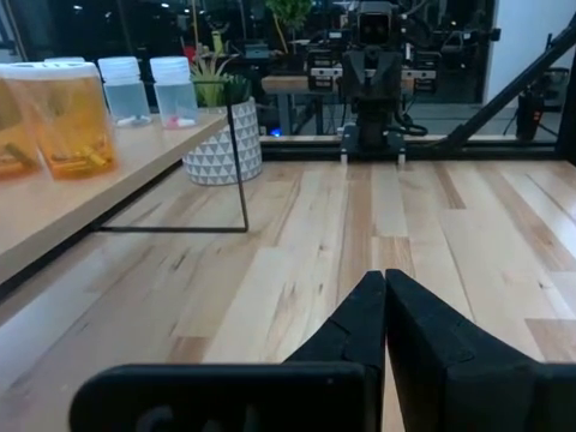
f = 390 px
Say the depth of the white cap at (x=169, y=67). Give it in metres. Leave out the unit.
0.350
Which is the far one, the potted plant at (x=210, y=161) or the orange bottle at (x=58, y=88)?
potted plant
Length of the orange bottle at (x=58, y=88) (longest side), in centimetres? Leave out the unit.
6.7
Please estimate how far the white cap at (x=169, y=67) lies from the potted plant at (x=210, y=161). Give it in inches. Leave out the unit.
10.9
